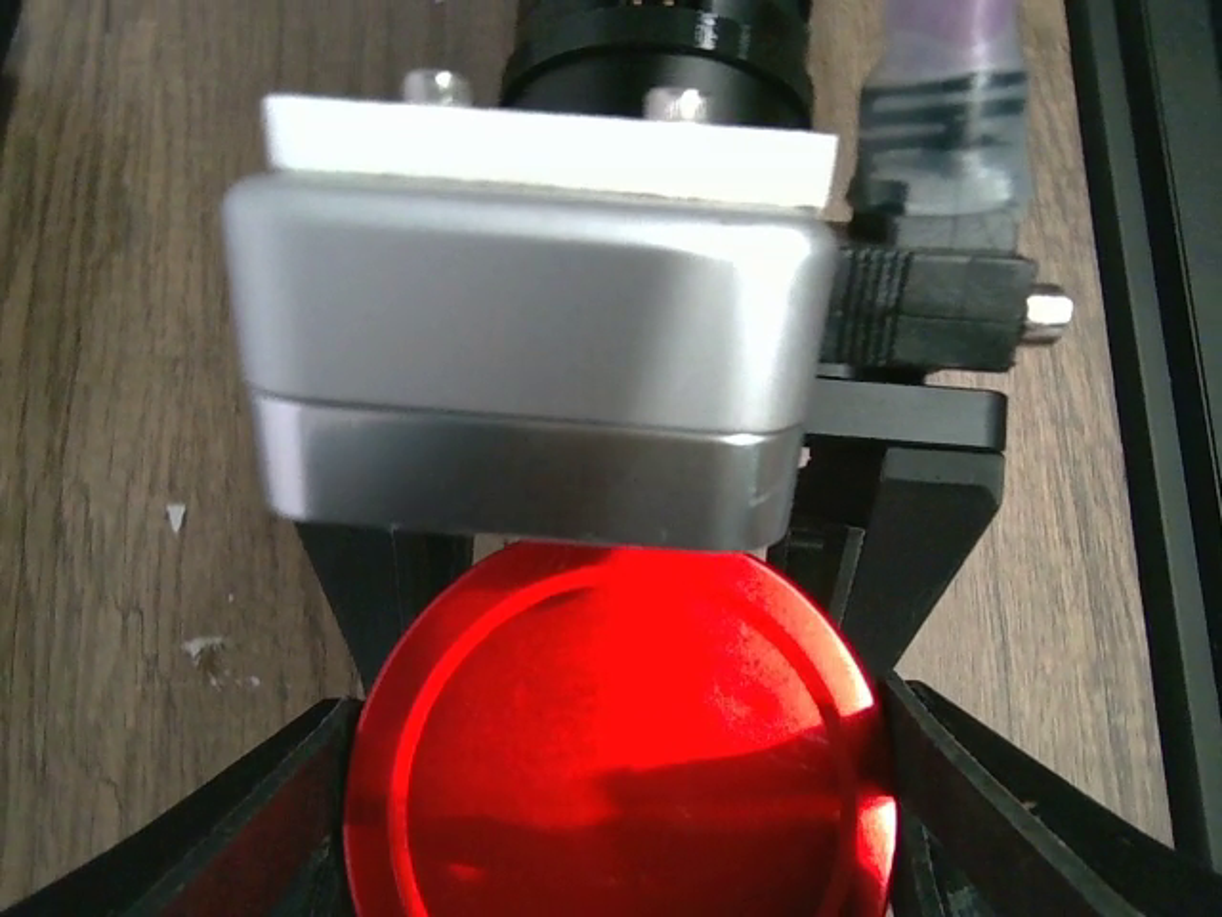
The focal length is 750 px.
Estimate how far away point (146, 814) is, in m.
0.195
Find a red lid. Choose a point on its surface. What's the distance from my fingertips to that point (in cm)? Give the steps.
Where the fingertips would meet: at (623, 737), depth ≈ 9.5 cm
Red lid: at (621, 730), depth ≈ 8.0 cm
Forward = object depth − fingertip depth = 8.0 − 9.5 = -1.5 cm
Right of the fingertips ≈ 0.0 cm
Down from the fingertips ≈ -0.6 cm
Total distance = √(forward² + right² + down²) = √((-1.5)² + 0.0² + (-0.6)²) = 1.6 cm
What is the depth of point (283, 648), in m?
0.203
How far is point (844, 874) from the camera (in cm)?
7.9
